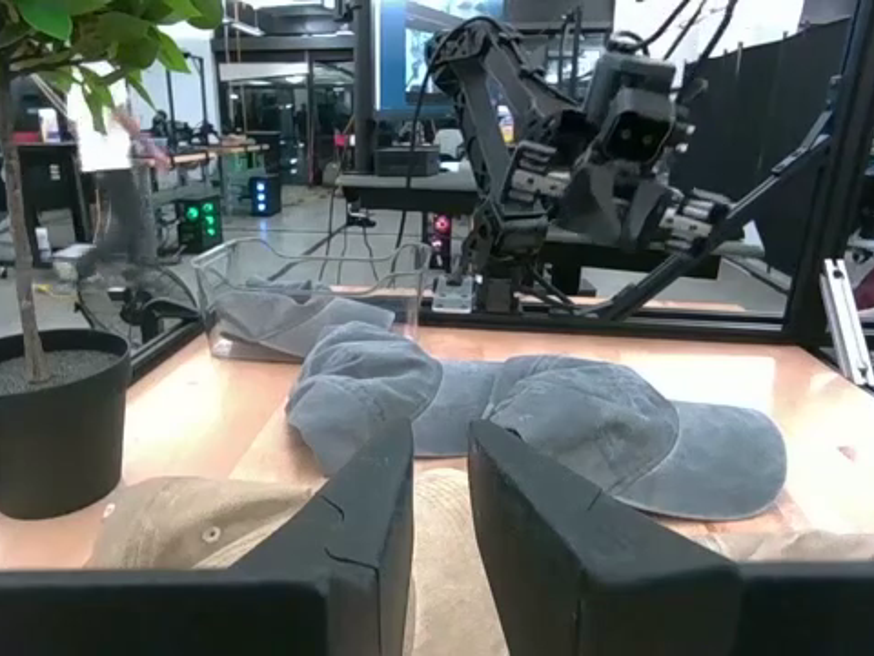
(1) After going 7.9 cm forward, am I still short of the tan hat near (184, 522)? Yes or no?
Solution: yes
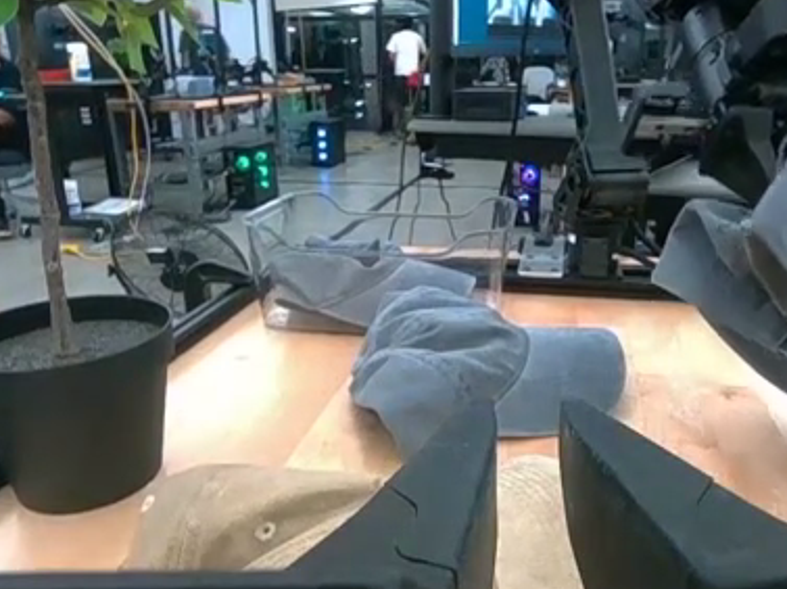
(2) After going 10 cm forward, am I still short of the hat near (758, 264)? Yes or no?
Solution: yes
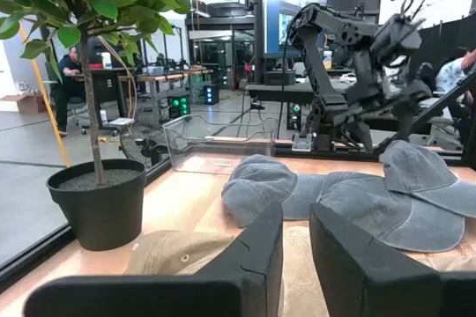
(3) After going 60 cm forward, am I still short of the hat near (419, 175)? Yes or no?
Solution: no
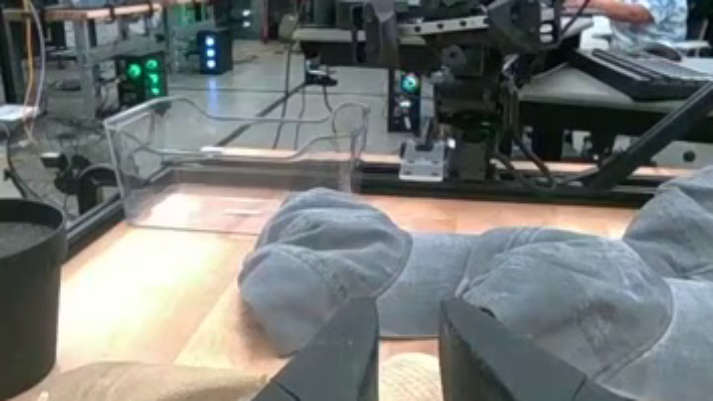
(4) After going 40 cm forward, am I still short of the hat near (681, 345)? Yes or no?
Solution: no
